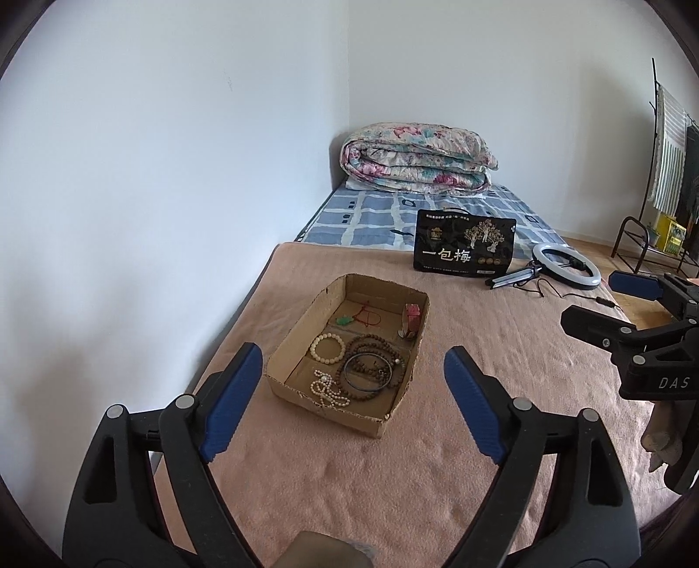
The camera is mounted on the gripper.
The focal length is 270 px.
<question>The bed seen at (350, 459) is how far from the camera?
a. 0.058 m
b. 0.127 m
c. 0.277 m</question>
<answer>c. 0.277 m</answer>
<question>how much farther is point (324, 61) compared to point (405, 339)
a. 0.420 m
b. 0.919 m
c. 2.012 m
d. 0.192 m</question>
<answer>a. 0.420 m</answer>
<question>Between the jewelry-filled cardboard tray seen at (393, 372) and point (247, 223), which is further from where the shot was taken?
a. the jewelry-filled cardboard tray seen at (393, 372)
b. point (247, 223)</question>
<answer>b. point (247, 223)</answer>
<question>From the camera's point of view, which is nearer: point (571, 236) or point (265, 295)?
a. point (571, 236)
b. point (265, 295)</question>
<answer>b. point (265, 295)</answer>
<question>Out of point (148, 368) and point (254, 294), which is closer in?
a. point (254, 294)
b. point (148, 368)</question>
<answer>b. point (148, 368)</answer>
